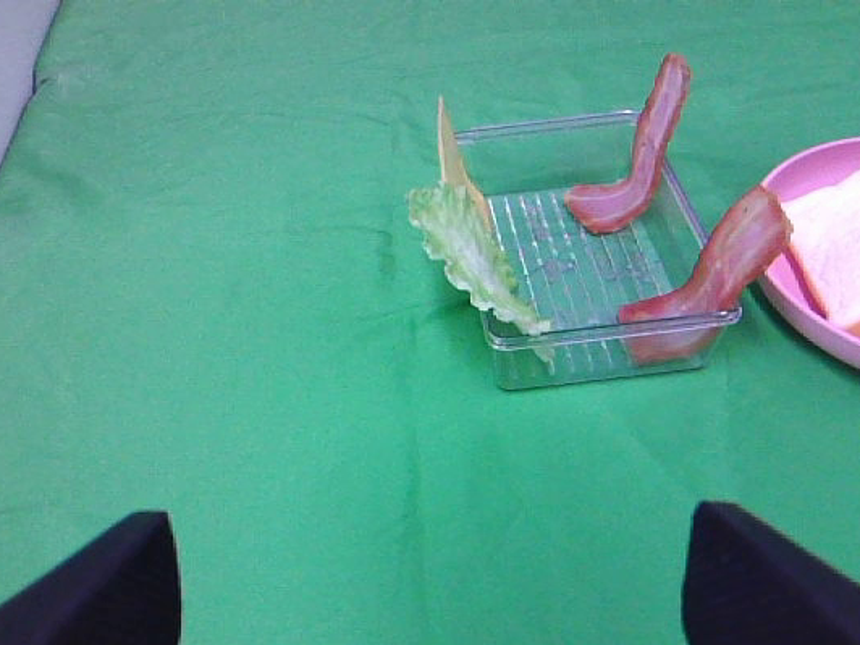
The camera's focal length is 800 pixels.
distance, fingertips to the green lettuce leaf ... 32.7 cm
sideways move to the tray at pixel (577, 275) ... right: 10.0 cm
